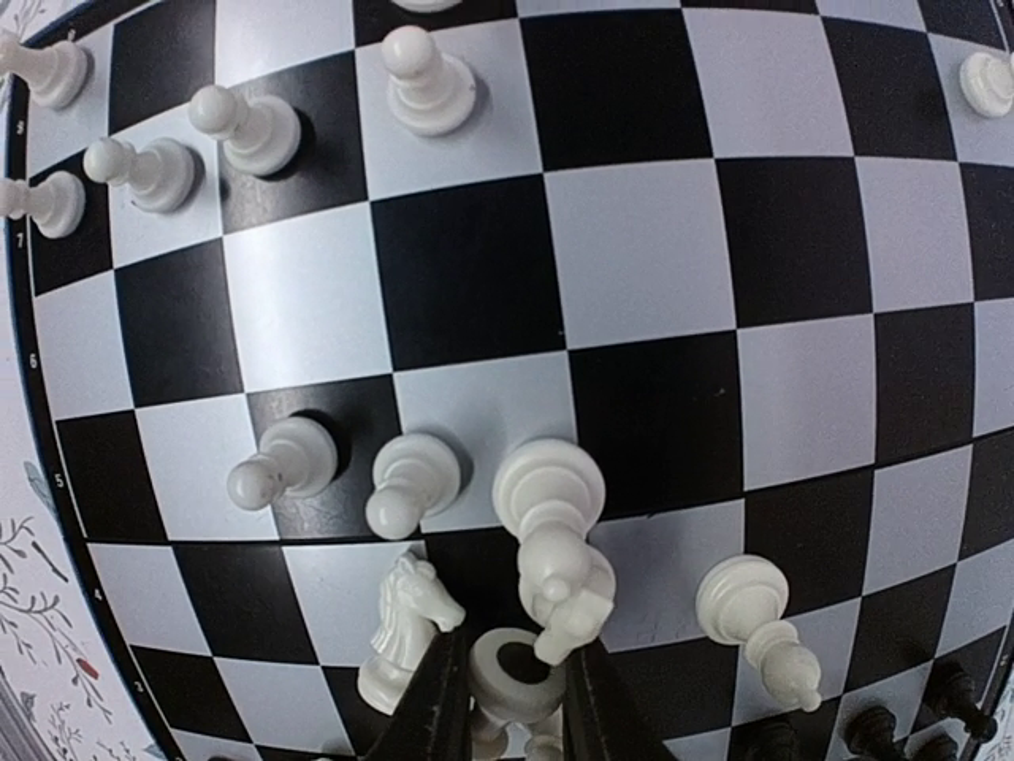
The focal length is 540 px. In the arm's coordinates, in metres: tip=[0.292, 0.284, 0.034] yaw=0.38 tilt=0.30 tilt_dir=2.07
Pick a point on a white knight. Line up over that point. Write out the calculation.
White knight: at (404, 627)
Where the gripper would land: (517, 653)
Error right in the picture ≈ -0.022 m
Error up in the picture ≈ 0.004 m
Picture right, in the arm's axes = (cos(yaw), sin(yaw)) = (cos(0.38), sin(0.38)) = (0.929, 0.371)
Picture up, in the arm's axes = (-sin(yaw), cos(yaw)) = (-0.371, 0.929)
Move = error right * picture right + error up * picture up = -0.022 * (0.929, 0.371) + 0.004 * (-0.371, 0.929) = (-0.022, -0.004) m
New position = tip + move = (0.292, 0.284) + (-0.022, -0.004) = (0.270, 0.280) m
Length of the move = sqrt((-0.022)^2 + (-0.004)^2) = 0.022 m
Already lined up (within 0.02 m)? 0.022 >= 0.02, so no
